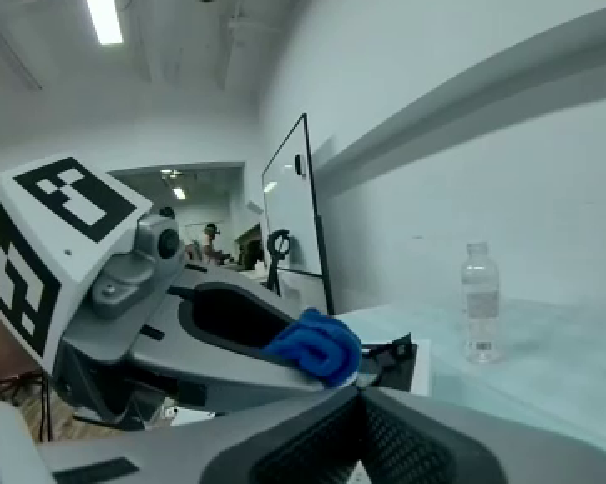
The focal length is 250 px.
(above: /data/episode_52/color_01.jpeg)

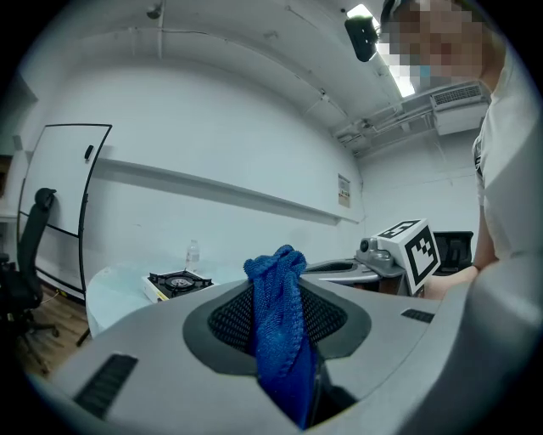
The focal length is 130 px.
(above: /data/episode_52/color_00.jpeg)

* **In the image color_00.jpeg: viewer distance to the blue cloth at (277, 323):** 0.08m
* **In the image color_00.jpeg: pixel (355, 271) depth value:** 0.13m
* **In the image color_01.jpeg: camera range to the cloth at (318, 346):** 0.13m
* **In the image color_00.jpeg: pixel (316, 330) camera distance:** 0.07m
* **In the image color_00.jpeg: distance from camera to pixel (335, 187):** 1.93m
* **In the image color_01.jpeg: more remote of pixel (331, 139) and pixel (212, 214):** pixel (212, 214)
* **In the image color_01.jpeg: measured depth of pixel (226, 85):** 3.08m
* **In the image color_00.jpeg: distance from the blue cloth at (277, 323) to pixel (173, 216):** 1.28m
